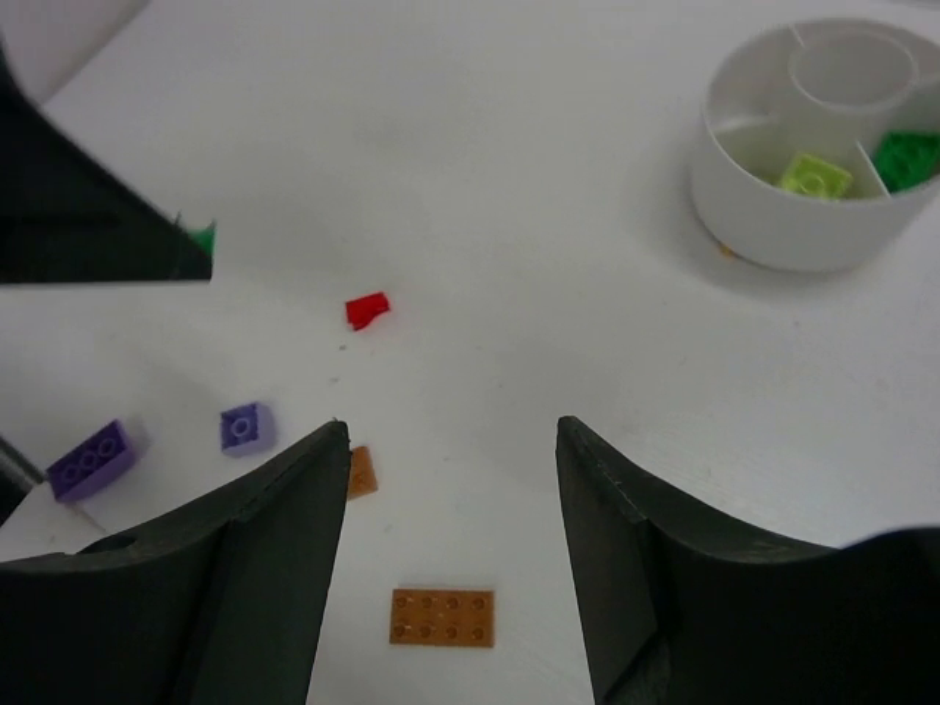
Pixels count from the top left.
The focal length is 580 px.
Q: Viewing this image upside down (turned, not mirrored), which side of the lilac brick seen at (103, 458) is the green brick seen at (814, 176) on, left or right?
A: Left
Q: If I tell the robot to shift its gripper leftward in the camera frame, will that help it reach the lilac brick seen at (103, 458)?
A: Yes
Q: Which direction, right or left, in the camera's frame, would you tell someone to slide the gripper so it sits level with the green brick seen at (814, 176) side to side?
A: Right
